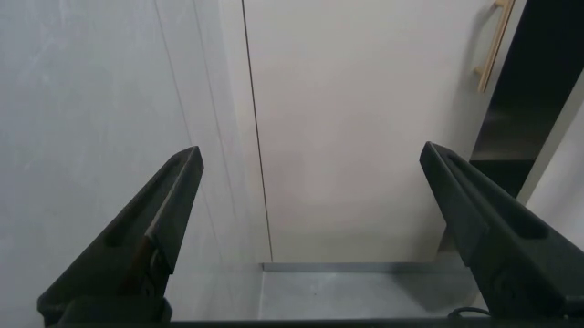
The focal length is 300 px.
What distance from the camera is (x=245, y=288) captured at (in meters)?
0.647

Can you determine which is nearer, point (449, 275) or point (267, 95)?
point (267, 95)

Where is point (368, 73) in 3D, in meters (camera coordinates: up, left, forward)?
(0.161, -0.129, 0.502)

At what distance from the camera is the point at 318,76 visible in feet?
1.660

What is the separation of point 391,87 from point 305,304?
0.577 m

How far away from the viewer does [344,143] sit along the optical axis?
0.586 m

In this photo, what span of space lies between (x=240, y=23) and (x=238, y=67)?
0.069 m

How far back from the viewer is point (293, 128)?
0.568 meters

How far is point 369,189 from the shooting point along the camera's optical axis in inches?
25.96

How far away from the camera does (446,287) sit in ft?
2.727

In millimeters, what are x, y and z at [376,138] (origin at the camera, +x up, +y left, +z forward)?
(59, -164, 578)

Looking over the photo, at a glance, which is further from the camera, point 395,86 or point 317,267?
point 317,267

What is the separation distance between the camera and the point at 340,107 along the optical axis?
1.770 feet

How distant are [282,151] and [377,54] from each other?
0.248 metres

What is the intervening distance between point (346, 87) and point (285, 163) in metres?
0.196

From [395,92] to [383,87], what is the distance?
0.025 metres

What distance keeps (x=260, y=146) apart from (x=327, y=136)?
0.131 meters

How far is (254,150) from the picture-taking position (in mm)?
589

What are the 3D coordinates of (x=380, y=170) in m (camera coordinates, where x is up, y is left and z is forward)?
(-0.005, -0.186, 0.627)

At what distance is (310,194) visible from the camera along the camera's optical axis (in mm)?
666

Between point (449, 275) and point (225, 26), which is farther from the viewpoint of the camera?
point (449, 275)
